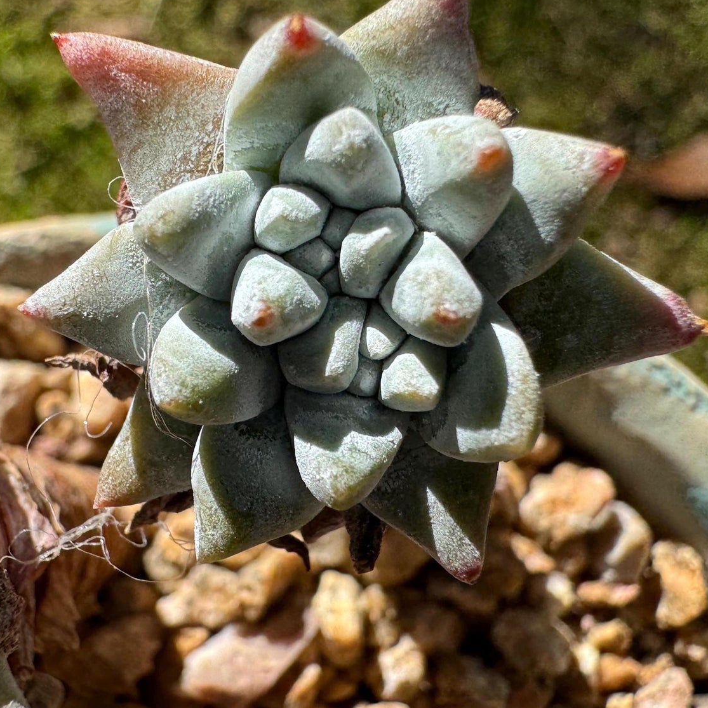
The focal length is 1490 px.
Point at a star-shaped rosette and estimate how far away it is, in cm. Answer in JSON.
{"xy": [341, 276], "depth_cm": 9.2}
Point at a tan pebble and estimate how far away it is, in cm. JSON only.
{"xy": [340, 618], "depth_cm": 13.0}
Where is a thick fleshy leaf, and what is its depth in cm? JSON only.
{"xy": [597, 315], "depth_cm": 9.9}
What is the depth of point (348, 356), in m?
0.092
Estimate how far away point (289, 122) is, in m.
0.092
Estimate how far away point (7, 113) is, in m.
0.175
